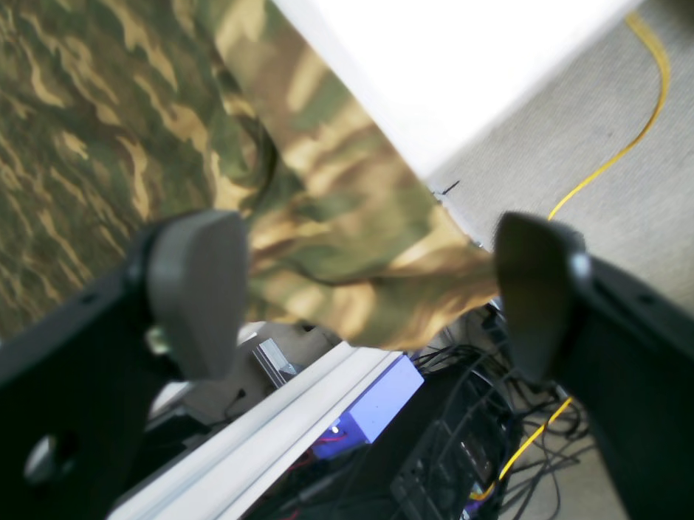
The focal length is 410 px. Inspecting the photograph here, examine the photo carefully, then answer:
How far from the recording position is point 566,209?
30.57 inches

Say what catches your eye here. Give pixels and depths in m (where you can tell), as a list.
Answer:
- yellow cable (664, 70)
- drooping t-shirt (352, 274)
- metal rail (263, 438): 0.359 m

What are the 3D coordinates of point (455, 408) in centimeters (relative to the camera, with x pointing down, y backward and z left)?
(29.9, -80.1, -21.9)

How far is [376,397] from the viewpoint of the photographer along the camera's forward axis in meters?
0.435

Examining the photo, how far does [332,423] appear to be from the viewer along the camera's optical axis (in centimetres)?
40.6

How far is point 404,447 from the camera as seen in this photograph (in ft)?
2.335

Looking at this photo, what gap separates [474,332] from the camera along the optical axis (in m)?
0.940

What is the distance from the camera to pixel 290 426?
1.238 feet

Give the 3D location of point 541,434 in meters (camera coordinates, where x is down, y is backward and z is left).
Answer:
(0.378, -0.853, -0.422)

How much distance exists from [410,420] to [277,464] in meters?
0.489

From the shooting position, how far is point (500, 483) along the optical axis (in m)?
0.802

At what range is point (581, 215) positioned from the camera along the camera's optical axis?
0.764 metres
